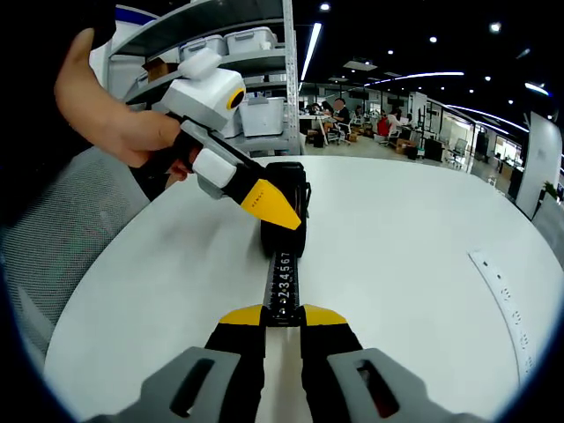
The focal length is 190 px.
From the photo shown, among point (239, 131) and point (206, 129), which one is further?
point (239, 131)

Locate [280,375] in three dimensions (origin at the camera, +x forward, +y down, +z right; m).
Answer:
(0.094, 0.108, -0.003)

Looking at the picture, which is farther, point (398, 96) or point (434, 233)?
point (398, 96)

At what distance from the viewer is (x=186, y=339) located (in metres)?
0.113

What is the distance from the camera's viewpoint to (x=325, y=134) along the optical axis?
13.063 feet

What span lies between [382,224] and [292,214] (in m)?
0.152

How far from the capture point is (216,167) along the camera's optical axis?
0.139 meters

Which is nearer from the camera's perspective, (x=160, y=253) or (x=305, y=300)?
(x=305, y=300)

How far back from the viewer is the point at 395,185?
352 mm

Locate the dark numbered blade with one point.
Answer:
[282, 285]

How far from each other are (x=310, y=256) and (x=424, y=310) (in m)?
0.134

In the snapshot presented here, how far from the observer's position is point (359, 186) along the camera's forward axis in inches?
13.60

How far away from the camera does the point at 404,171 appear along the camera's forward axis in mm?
437

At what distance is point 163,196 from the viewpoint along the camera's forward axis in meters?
0.360

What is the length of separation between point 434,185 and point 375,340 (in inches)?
17.22

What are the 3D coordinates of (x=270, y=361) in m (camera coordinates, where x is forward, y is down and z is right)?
(0.104, 0.103, -0.011)

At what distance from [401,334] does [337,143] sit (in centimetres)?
464.2

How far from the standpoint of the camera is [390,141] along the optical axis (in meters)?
3.982
